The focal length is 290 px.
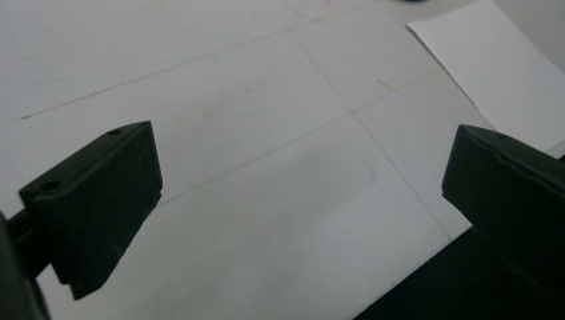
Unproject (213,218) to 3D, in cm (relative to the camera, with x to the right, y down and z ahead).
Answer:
(-4.0, 3.4, 16.9)

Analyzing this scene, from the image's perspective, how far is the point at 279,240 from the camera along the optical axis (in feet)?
0.553

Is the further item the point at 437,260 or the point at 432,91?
the point at 432,91

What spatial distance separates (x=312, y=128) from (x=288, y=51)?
0.240ft

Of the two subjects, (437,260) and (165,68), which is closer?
(437,260)

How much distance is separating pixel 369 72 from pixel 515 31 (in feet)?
0.561

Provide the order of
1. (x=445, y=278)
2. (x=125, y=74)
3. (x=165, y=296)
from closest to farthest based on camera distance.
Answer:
(x=165, y=296) < (x=445, y=278) < (x=125, y=74)

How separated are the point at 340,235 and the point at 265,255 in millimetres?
46

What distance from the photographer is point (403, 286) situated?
0.168 meters

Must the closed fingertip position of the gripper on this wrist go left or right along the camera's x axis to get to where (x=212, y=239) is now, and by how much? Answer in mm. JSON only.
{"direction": "left", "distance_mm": 44}

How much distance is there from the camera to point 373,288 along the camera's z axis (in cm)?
16.4

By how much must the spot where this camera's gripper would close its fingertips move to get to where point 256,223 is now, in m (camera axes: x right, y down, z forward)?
(-0.020, 0.042, 0.063)

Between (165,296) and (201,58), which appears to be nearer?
(165,296)

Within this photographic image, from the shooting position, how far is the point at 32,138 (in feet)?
0.573

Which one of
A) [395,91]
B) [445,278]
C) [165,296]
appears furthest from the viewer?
[395,91]

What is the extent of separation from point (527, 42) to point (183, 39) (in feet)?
1.036

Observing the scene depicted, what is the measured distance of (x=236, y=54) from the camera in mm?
225

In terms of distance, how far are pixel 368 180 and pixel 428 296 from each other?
0.249ft

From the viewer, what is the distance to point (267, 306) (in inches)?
6.03

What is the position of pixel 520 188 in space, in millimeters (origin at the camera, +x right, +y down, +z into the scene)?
(50, 6, 60)

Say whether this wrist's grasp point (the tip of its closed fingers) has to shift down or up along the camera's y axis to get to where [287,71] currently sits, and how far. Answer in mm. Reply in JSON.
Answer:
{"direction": "up", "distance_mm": 64}

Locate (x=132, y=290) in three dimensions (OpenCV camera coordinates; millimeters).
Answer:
(-77, 67, 148)

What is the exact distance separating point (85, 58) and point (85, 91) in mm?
30

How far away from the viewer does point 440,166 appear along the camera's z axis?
0.205 m

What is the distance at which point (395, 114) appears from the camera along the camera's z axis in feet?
0.721

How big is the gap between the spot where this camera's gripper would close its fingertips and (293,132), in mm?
95

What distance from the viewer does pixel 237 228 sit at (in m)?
0.168
